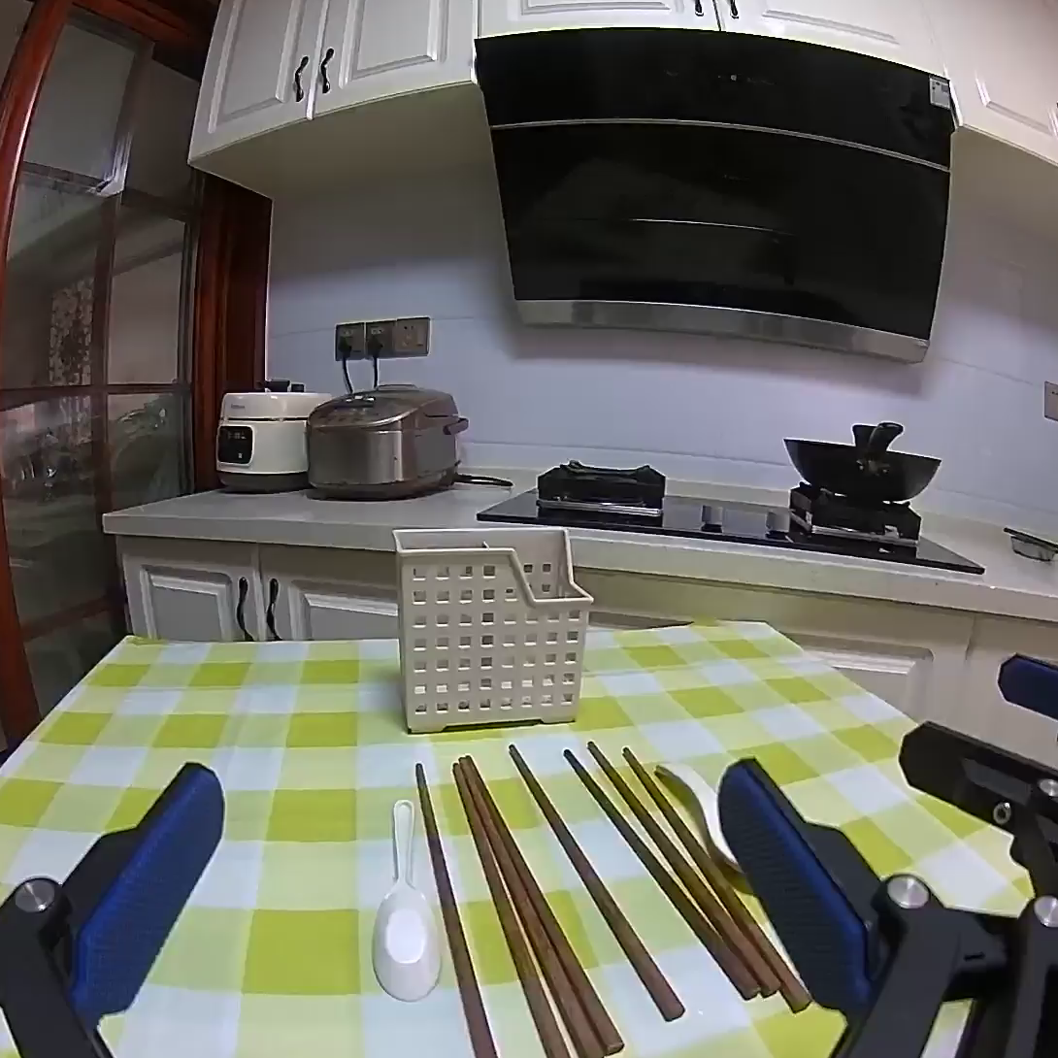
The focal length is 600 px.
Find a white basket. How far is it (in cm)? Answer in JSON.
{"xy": [492, 607], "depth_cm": 44.3}
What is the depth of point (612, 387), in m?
1.255
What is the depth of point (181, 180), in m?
1.163
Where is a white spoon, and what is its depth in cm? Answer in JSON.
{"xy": [406, 953], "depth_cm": 23.7}
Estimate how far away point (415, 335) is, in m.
1.360
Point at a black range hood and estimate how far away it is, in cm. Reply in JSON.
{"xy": [703, 181], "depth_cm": 85.2}
